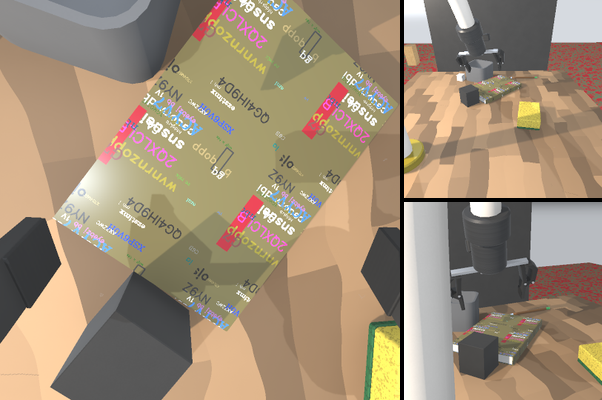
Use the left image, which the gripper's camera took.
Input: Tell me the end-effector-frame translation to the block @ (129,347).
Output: left 0.042 m, down 0.070 m and forward 0.006 m
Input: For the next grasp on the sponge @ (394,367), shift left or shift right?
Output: right
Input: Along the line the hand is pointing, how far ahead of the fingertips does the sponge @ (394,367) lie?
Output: ~0.032 m
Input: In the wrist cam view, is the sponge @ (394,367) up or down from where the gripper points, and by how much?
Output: down 0.137 m
